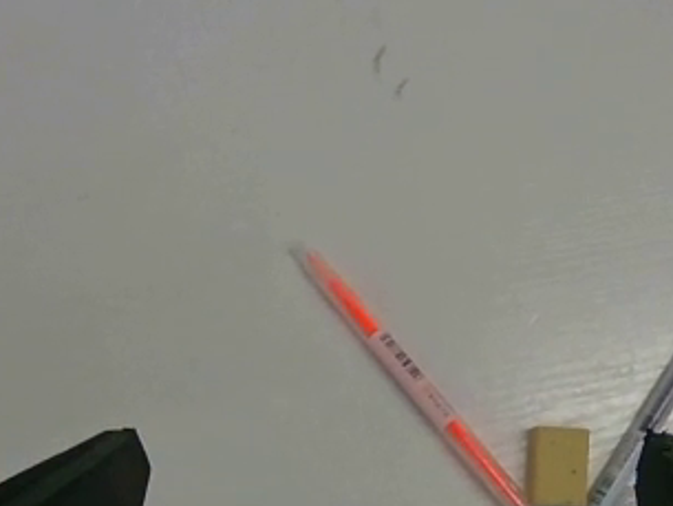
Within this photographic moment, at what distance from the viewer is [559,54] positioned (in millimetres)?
394

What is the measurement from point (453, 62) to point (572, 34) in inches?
2.22

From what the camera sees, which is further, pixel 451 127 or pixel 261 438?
pixel 451 127

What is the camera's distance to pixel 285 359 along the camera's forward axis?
365mm

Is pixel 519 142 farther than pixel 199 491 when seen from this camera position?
Yes

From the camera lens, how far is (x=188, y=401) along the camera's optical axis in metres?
0.364

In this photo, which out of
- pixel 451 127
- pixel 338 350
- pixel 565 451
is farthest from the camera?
pixel 451 127

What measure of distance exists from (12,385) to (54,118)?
0.119 meters

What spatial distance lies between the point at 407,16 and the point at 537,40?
0.197 feet

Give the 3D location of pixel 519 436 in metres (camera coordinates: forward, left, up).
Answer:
(0.349, -0.076, -0.076)

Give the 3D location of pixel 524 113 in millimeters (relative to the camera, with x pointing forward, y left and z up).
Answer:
(388, -84, 62)

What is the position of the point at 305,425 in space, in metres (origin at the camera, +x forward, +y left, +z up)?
(0.357, 0.013, -0.072)

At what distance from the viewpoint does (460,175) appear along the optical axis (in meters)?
0.382

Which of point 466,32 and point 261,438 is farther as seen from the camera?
point 466,32

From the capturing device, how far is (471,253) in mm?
372

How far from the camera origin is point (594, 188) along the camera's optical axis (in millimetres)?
376

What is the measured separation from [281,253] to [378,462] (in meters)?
0.099

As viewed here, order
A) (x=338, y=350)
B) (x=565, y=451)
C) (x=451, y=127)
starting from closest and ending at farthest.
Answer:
(x=565, y=451), (x=338, y=350), (x=451, y=127)

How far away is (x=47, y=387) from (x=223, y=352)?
0.245ft

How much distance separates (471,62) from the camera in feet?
1.299

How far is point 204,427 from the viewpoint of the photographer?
1.182 feet

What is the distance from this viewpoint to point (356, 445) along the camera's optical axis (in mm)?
353

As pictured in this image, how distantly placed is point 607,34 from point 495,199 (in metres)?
0.095
